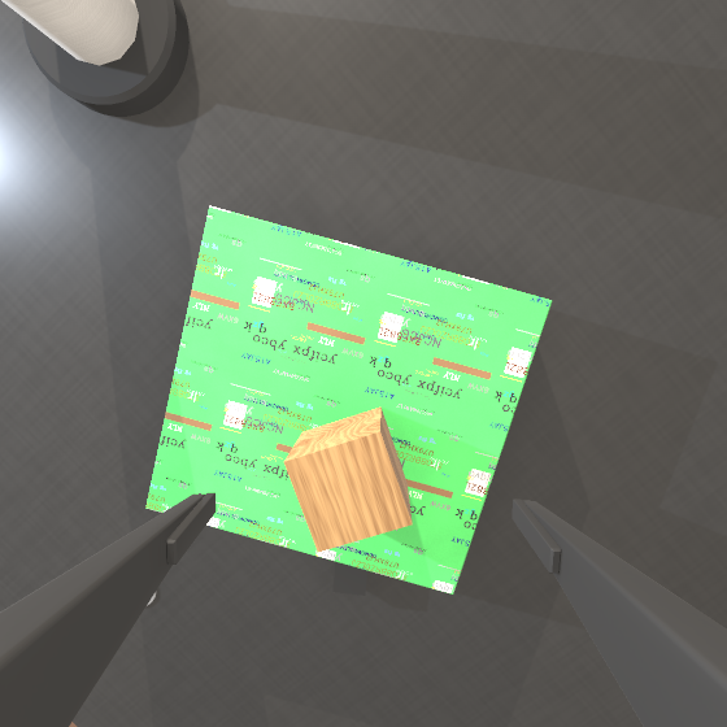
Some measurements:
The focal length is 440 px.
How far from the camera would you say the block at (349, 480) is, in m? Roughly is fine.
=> Close to 0.20 meters.
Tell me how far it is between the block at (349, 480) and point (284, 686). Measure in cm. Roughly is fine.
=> They're about 23 centimeters apart.
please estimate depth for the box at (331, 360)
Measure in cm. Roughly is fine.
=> 24 centimeters from the camera.
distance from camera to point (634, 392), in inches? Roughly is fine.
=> Close to 11 inches.
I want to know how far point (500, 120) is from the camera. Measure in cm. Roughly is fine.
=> I'd say 26 centimeters.
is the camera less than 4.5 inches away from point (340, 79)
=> no
